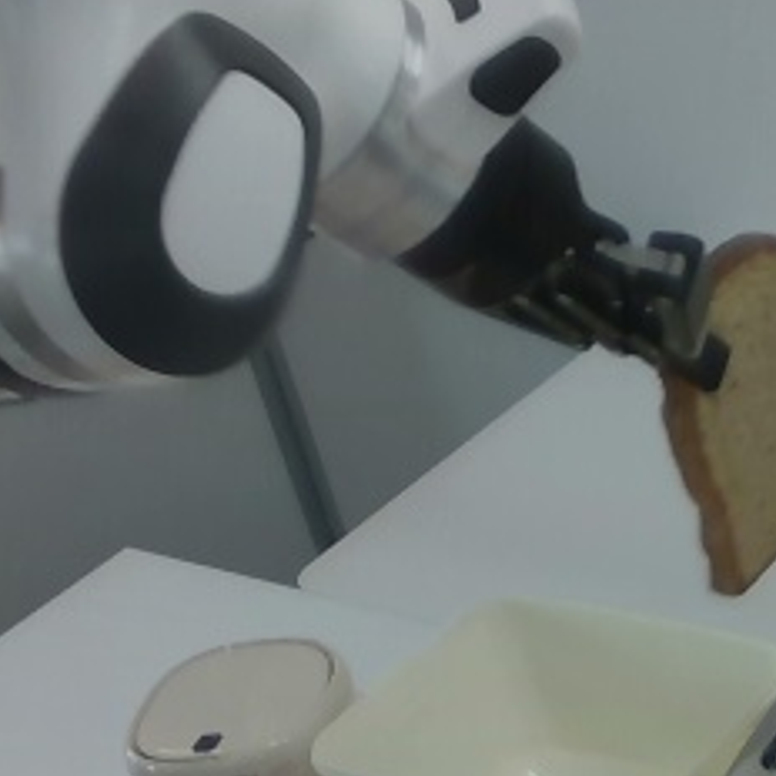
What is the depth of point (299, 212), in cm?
65.8
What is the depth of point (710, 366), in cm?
87.0
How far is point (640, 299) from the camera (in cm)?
83.4
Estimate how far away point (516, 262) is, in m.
0.770
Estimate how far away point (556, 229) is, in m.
0.772
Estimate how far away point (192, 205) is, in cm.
62.8
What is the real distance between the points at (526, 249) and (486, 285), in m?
0.022
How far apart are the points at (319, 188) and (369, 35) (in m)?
0.056
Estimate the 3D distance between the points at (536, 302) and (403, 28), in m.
0.147
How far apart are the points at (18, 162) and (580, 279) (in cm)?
24.1
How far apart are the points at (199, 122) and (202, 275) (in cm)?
4.7
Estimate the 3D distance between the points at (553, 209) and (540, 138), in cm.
2.9
